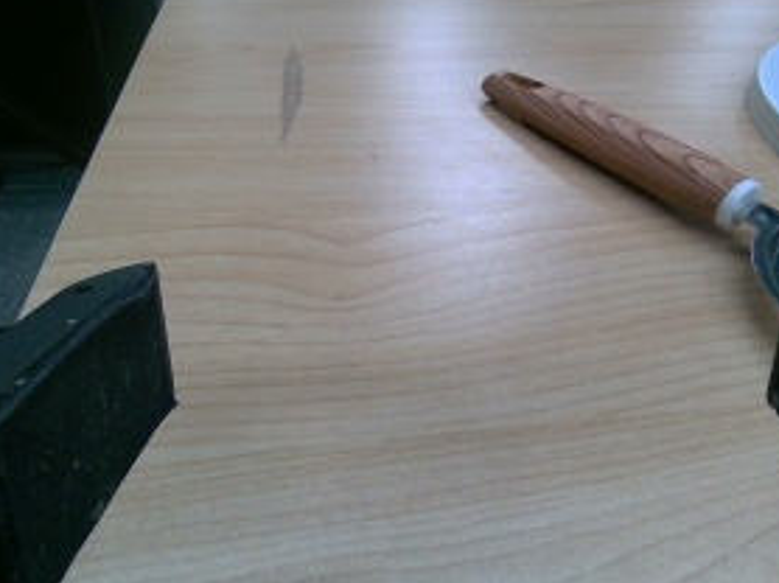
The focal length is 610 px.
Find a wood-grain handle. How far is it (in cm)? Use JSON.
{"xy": [671, 169], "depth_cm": 20.5}
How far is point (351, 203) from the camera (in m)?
0.211
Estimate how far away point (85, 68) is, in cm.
123.4
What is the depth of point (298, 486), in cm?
13.3
